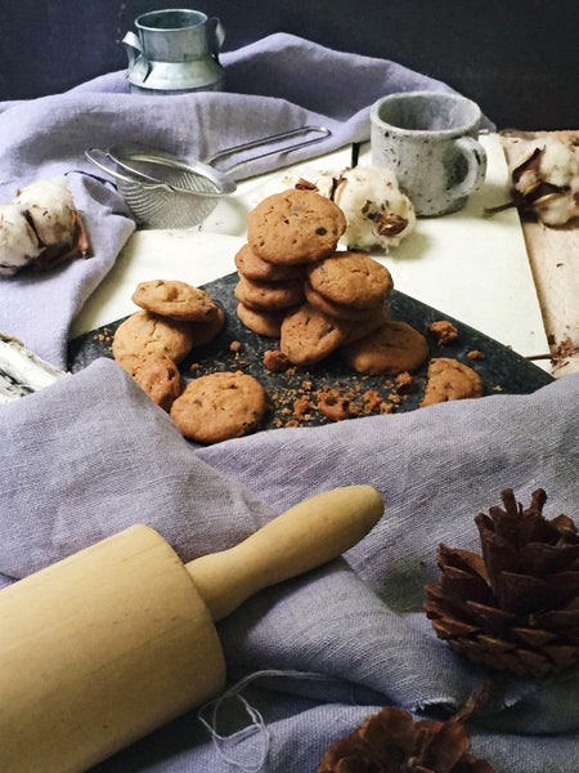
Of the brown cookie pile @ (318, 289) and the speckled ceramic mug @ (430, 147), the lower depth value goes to the brown cookie pile.
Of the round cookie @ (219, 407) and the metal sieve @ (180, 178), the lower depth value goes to the round cookie.
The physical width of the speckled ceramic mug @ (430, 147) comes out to 9 cm.
